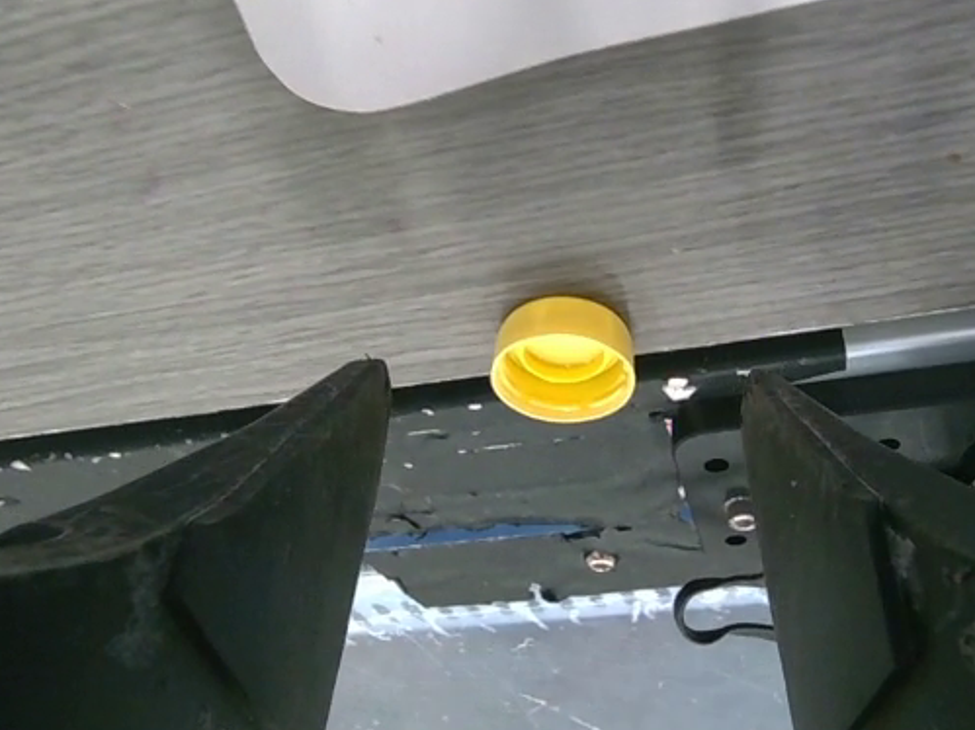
Tell me if the yellow cap is wider than 4 cm. Yes or no? No.
